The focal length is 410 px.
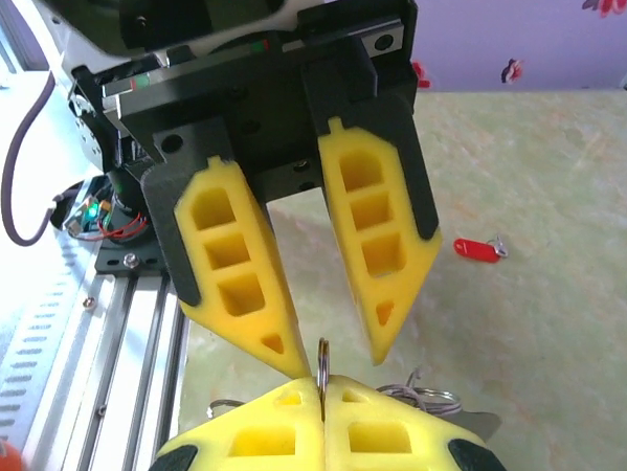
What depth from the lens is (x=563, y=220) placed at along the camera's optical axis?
445 mm

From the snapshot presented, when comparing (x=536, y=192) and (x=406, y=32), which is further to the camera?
(x=536, y=192)

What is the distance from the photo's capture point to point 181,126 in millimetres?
118

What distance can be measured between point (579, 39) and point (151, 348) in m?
0.786

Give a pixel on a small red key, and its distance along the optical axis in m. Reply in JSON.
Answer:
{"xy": [475, 249], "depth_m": 0.403}

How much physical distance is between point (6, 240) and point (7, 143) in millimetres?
172

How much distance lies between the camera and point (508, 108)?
0.600 m

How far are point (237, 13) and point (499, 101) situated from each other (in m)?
0.621

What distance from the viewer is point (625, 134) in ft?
1.855

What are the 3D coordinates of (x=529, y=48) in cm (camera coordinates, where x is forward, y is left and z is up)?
(67.6, -36.1, 31.3)

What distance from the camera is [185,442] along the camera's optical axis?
6.5 centimetres

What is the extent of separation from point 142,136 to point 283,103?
0.042 m

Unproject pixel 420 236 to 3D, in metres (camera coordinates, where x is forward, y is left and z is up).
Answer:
(0.108, -0.028, 0.000)

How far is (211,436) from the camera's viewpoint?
0.066m

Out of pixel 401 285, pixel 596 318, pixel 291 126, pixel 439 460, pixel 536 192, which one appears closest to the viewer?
pixel 439 460

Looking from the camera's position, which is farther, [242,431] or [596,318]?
[596,318]

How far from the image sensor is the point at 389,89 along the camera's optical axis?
0.451ft

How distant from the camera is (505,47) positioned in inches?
26.51
